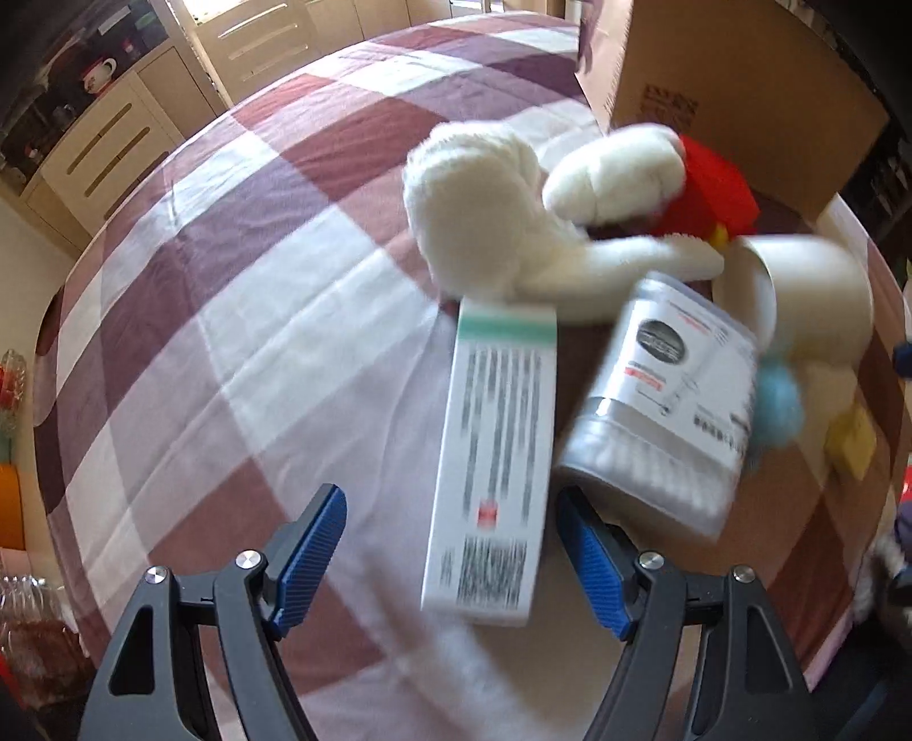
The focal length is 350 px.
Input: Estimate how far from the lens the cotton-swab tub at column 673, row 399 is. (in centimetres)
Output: approx. 8.8cm
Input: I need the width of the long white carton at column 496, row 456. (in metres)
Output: approx. 0.030m
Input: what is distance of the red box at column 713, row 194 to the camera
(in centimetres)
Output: approx. 10.1cm
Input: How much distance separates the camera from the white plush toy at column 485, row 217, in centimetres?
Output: approx. 10.4cm
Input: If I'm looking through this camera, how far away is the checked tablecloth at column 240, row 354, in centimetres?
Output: approx. 15.4cm
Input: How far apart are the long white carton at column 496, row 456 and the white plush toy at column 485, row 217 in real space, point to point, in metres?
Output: approx. 0.076m
